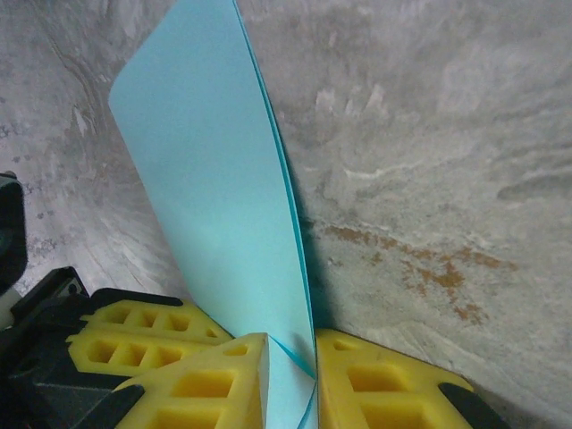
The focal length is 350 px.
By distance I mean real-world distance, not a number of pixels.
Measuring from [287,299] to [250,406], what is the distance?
0.040 meters

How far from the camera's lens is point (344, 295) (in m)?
0.083

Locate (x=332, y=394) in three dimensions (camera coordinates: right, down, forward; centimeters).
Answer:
(0.8, 3.2, 6.2)

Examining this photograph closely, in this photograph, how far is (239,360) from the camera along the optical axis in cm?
7.4

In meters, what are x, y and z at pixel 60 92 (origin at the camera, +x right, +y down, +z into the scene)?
(-0.158, -0.085, 0.241)

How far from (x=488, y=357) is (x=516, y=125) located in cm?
3.9

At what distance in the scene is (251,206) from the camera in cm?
9.9

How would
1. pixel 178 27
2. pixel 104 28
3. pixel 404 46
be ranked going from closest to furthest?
pixel 404 46 → pixel 178 27 → pixel 104 28

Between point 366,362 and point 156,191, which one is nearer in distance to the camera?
point 366,362

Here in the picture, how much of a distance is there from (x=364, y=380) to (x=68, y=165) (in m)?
0.335

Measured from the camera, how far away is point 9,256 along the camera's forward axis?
0.130 metres

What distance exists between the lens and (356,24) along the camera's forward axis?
5.8 centimetres

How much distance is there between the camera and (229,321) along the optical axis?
0.137m

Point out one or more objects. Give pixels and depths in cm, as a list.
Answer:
- paper (215, 180): 11.0 cm

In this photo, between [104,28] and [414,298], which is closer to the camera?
[414,298]

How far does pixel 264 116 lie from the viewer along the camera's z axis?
83mm

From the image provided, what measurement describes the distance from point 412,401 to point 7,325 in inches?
6.37

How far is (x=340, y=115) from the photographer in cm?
6.7
